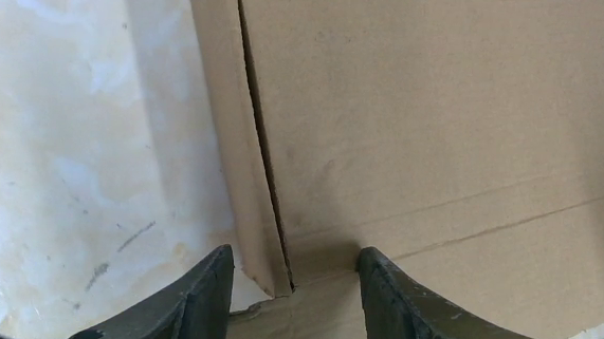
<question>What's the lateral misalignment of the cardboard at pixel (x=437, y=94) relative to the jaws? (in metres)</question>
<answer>Close to 0.054 m right.</answer>
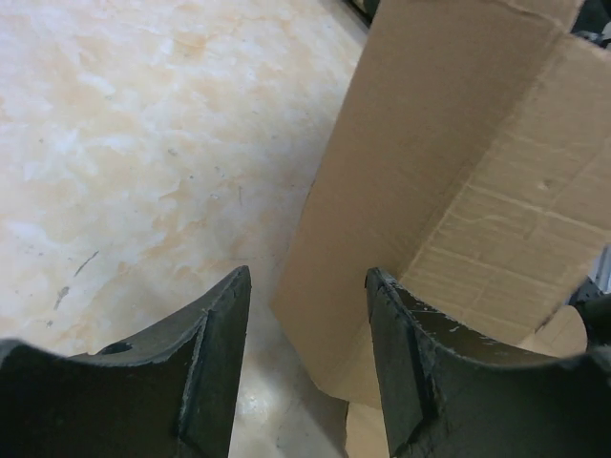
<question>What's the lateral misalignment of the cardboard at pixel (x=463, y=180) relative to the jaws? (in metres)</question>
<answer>Close to 0.051 m right.</answer>
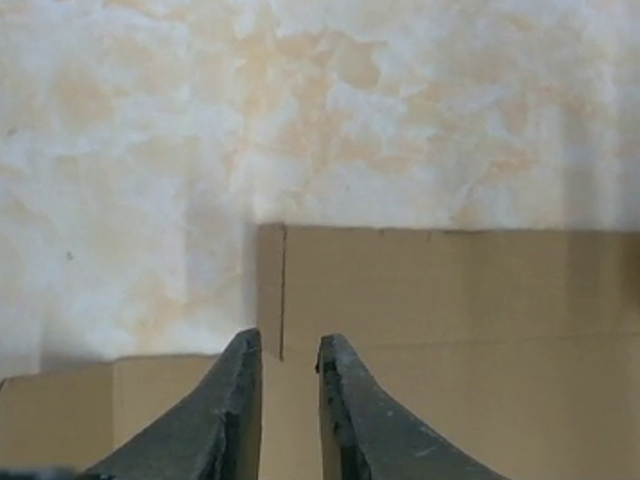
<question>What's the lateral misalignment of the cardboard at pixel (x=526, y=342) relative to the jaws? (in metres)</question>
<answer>Close to 0.125 m right.</answer>
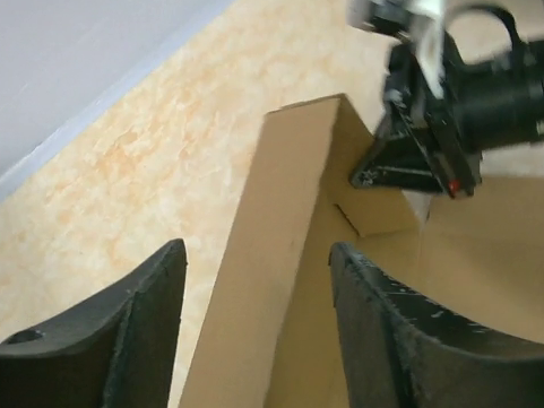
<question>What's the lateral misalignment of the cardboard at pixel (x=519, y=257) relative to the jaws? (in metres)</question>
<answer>Close to 0.217 m right.</answer>
